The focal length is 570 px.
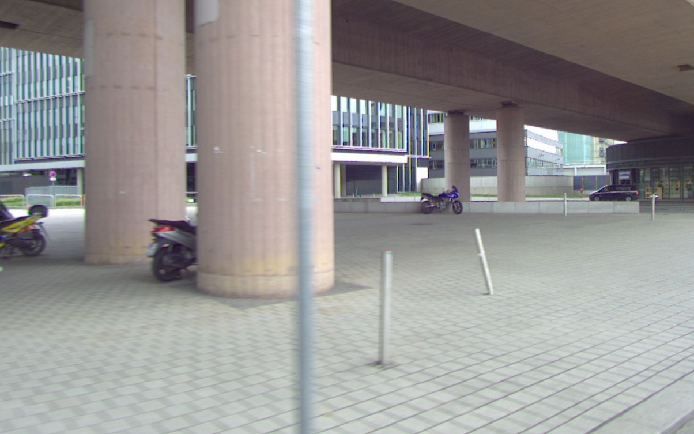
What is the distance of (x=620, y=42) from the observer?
82.9 feet

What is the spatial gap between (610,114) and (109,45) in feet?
167

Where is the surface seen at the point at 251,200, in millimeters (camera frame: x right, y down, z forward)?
(-1260, -219, 7574)

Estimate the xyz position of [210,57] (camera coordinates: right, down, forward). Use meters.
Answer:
(-1.85, -2.07, 7.67)

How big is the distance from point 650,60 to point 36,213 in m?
28.6

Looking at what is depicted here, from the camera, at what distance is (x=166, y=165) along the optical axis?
11484 millimetres

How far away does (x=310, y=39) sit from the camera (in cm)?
237

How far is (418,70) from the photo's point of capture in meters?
32.6

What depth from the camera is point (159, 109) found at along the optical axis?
1133cm

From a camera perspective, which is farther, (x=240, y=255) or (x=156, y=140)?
(x=156, y=140)

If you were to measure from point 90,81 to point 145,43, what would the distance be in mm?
1281

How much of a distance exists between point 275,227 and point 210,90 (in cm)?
199

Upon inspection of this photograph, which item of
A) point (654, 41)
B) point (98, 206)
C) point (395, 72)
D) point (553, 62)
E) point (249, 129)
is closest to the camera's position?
point (249, 129)

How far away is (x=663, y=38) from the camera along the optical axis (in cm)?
2471

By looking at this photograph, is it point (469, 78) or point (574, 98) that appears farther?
point (574, 98)

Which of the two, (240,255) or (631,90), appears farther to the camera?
(631,90)

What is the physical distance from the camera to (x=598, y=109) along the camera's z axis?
5042 cm

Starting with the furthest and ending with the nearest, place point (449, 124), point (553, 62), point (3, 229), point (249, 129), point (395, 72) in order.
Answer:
point (449, 124) → point (553, 62) → point (395, 72) → point (3, 229) → point (249, 129)

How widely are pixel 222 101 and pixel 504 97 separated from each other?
36.5 meters

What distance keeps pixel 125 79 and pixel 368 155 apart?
208 feet

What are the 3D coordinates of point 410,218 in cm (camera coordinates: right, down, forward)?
(245, 3, 2220)

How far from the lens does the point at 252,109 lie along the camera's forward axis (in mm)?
7496

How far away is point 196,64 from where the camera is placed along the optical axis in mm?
7968
